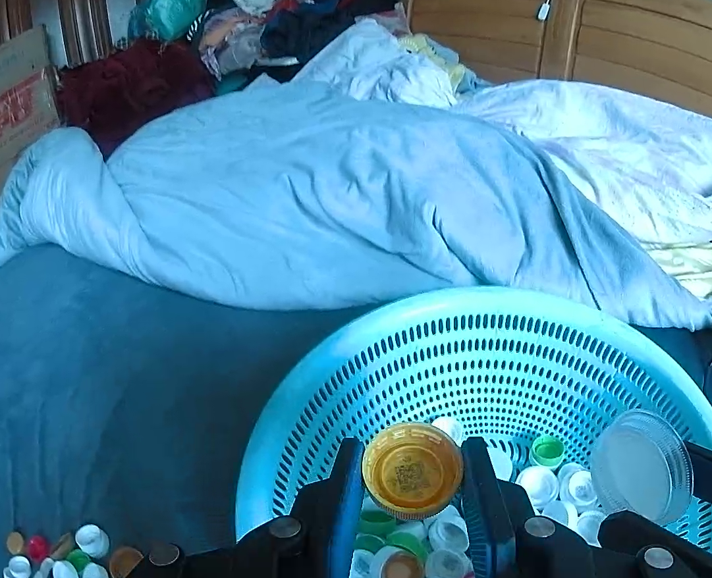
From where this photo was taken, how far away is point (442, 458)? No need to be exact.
11 cm.
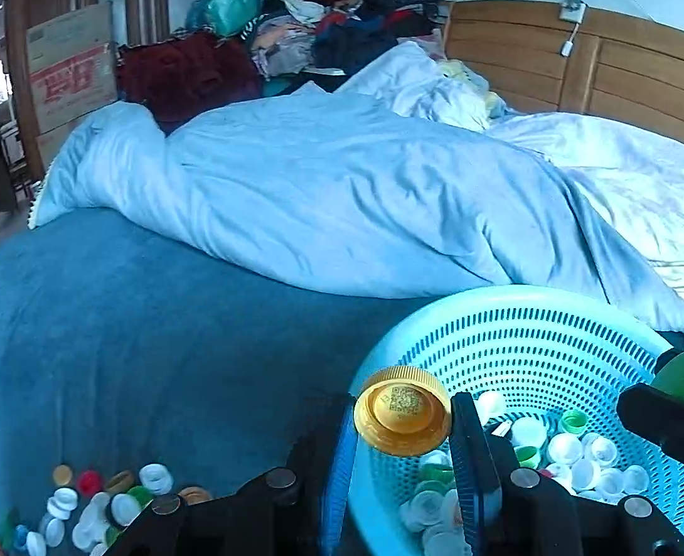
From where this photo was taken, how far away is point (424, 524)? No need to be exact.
27 cm.
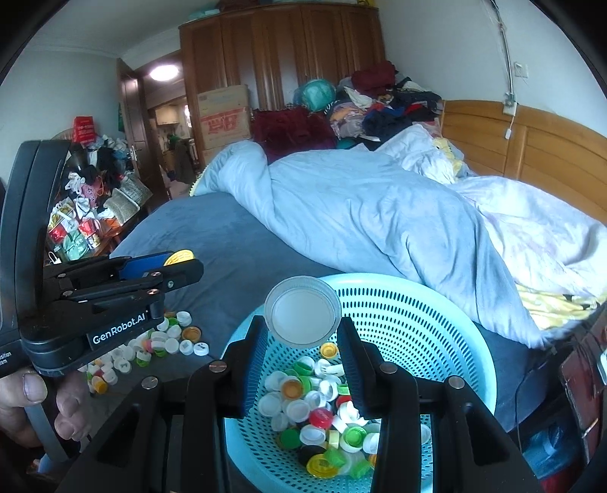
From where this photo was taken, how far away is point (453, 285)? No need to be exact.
40 cm.
